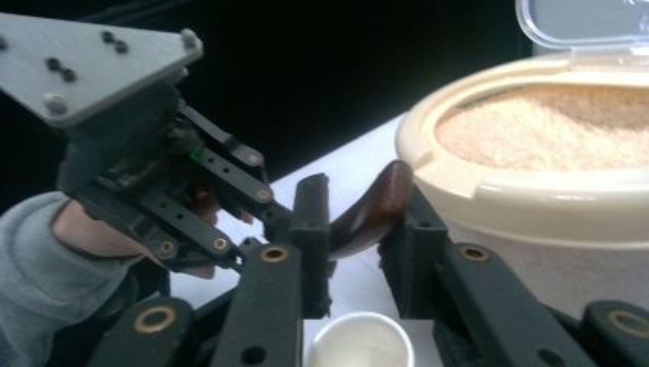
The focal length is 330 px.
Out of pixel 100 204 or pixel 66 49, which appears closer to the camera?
pixel 66 49

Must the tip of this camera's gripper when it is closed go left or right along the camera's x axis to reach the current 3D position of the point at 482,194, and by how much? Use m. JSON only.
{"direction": "right", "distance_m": 0.063}

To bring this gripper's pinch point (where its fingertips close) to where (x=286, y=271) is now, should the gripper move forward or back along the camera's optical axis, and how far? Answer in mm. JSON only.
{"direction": "back", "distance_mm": 47}

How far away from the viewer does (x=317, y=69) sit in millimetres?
1250

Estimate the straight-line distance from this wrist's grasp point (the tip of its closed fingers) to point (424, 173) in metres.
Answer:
0.09

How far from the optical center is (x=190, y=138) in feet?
0.55

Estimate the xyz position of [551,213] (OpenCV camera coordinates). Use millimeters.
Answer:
(91, 12, 132)

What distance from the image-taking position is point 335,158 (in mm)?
578

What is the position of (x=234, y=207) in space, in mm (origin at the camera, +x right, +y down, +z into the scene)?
(-48, 13, 182)

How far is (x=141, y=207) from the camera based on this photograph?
0.491ft

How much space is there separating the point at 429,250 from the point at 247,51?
1.16m

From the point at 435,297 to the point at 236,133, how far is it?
1177 millimetres

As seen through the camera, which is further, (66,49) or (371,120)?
(371,120)

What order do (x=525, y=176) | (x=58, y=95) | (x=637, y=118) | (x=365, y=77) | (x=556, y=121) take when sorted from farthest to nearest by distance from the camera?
(x=365, y=77)
(x=556, y=121)
(x=637, y=118)
(x=525, y=176)
(x=58, y=95)

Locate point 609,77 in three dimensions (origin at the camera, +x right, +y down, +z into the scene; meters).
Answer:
(0.184, -0.068, 0.212)

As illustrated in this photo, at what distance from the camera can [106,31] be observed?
0.13 m

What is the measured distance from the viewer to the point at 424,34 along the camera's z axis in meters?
1.41

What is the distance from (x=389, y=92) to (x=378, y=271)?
4.016ft

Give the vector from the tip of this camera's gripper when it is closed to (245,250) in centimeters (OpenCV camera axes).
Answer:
(-4.2, 2.2, 2.9)

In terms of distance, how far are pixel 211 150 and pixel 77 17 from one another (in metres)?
0.98

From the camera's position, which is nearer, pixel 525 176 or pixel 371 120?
pixel 525 176

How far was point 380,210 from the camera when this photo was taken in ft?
0.27

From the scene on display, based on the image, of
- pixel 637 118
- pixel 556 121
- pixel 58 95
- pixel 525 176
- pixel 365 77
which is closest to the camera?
pixel 58 95

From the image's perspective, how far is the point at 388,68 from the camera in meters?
1.39

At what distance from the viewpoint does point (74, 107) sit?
119 mm

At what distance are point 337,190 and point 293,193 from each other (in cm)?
7.7

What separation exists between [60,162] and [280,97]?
0.70 metres
